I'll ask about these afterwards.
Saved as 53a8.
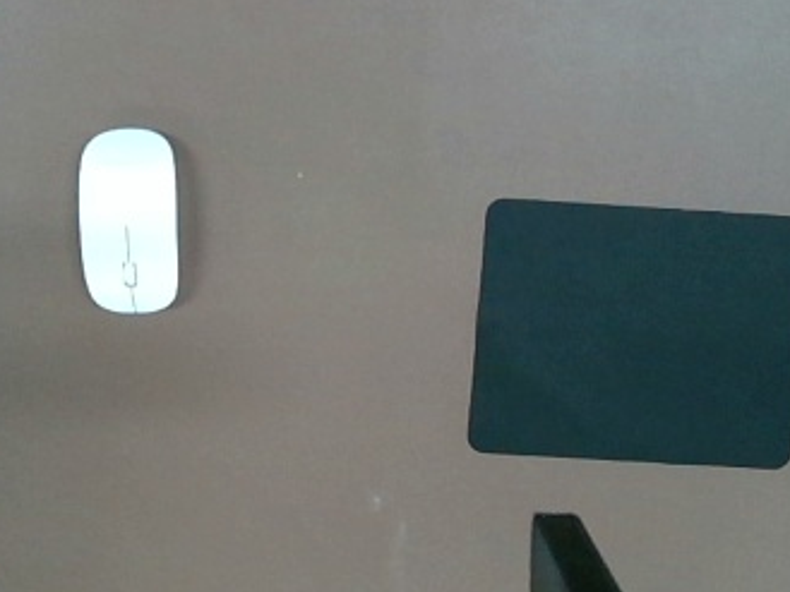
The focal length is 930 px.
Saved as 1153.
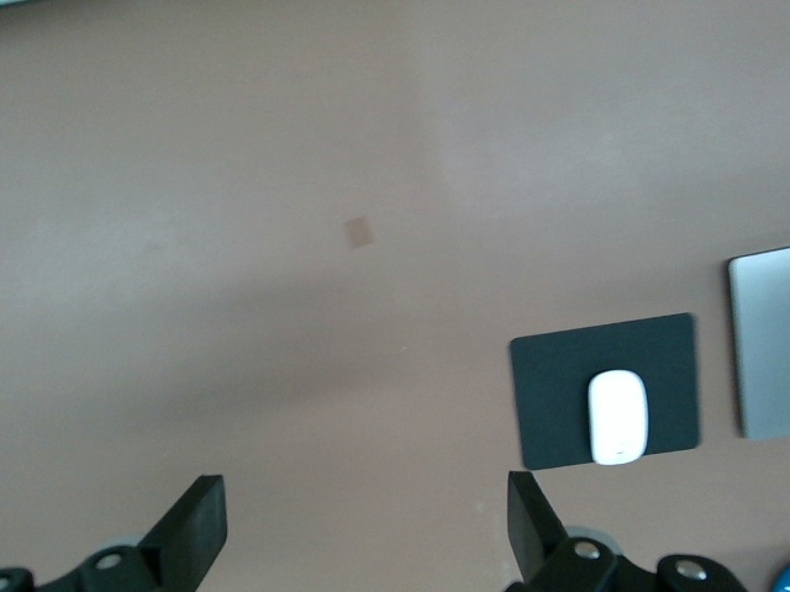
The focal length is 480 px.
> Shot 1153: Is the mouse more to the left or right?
right
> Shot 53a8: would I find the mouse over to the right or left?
left
